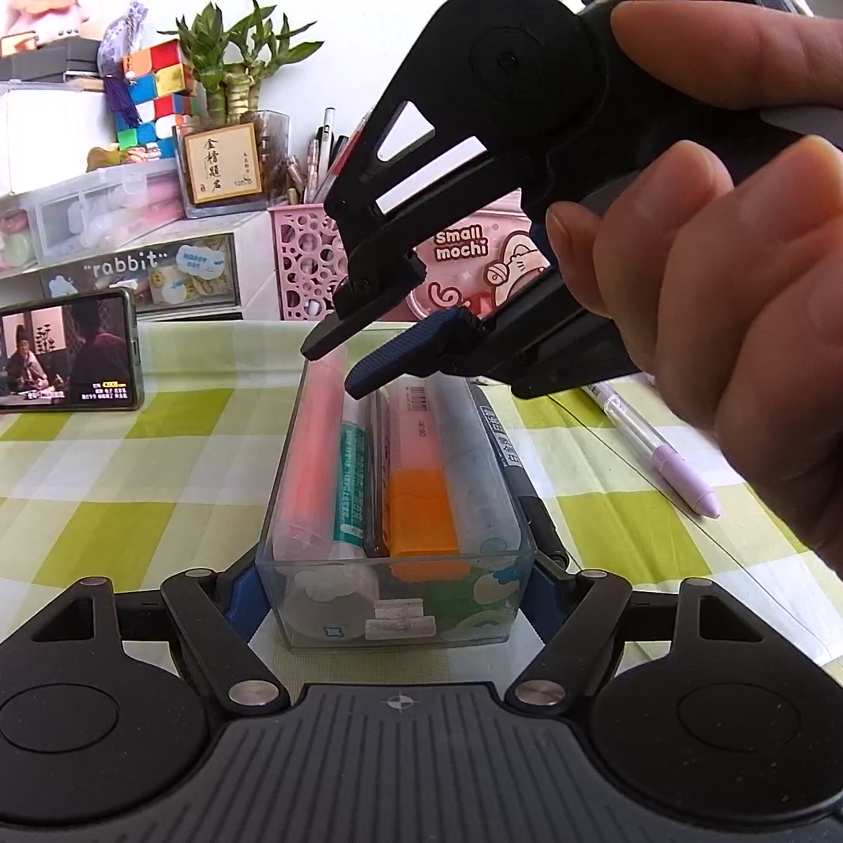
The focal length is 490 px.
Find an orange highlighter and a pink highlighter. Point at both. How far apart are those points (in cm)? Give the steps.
Orange highlighter: at (420, 528), depth ~ 13.2 cm
Pink highlighter: at (305, 510), depth ~ 12.9 cm
Gap across the image ~ 3.2 cm
Depth gap = 13.2 - 12.9 = 0.3 cm
Total distance = sqrt(gap across the image**2 + depth gap**2) = sqrt(3.2**2 + 0.3**2) = 3.2 cm
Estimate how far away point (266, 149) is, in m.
0.306
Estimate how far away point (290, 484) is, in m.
0.138
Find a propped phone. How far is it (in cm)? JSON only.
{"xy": [67, 352], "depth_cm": 25.9}
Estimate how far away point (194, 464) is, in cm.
22.7
